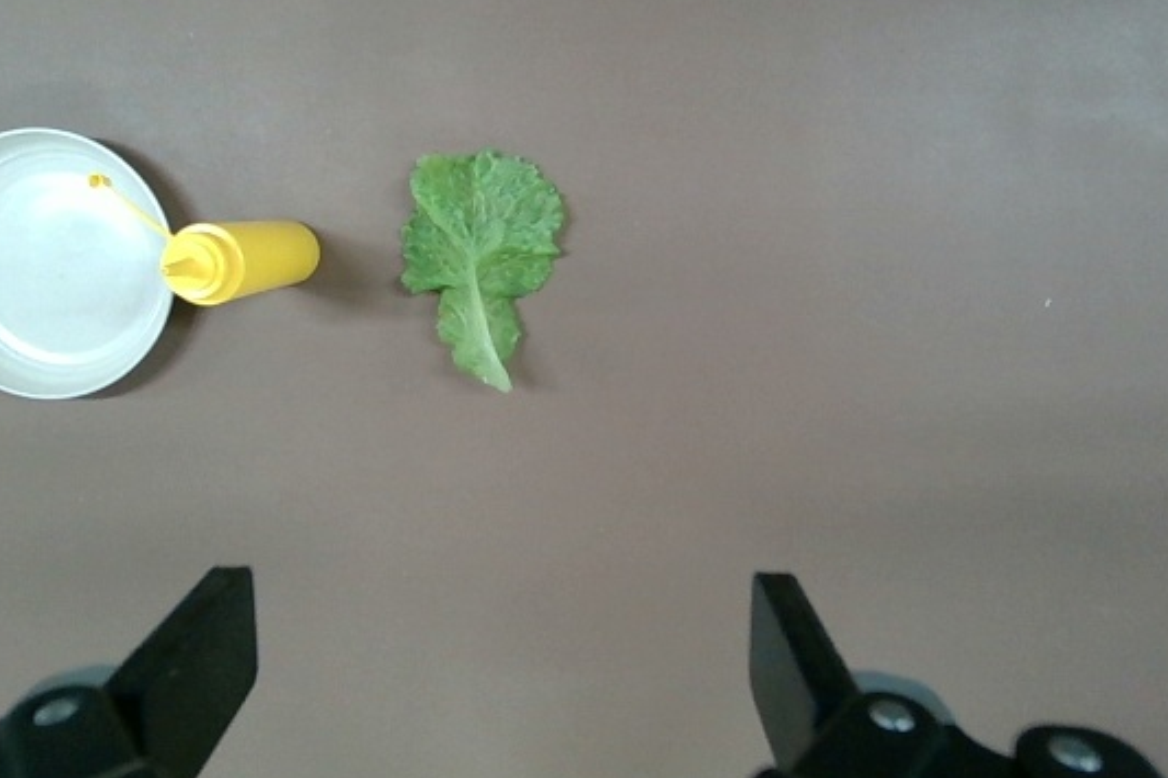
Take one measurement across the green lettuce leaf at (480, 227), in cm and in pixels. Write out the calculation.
Physical size ≈ 13.6 cm
Endpoints: (441, 335), (506, 156)
Size in pixels = sqrt((506 - 441)^2 + (335 - 156)^2) = 190 px
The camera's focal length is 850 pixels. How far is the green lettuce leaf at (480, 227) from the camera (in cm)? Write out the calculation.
Distance = focal length * physical size / size in pixels = 850 * 13.6 / 190 = 60.8 cm
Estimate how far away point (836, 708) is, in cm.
11.1
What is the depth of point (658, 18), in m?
0.598
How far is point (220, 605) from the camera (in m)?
0.135
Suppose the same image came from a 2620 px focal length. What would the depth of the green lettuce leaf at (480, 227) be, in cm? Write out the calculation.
Distance = focal length * physical size / size in pixels = 2620 * 13.6 / 190 = 187.5 cm
